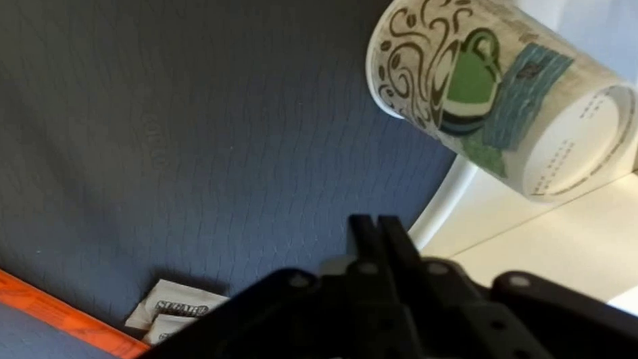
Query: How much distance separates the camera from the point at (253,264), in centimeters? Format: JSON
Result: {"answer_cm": 33.8}
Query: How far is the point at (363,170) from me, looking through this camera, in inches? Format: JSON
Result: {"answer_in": 13.1}
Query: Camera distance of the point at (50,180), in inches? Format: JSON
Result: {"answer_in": 9.7}
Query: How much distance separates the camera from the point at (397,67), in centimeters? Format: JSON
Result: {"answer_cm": 26.5}
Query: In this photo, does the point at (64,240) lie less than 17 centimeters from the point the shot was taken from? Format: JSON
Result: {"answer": false}
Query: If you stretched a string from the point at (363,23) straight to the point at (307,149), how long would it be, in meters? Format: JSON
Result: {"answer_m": 0.079}
